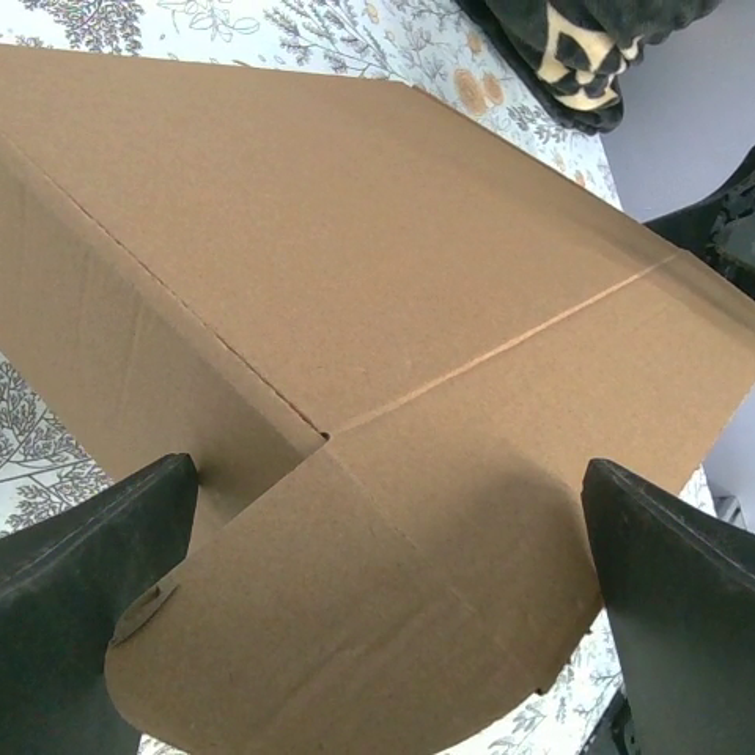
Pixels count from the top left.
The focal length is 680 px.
my fingertips and the cardboard @ 294,287, less than 0.03 m apart? -> no
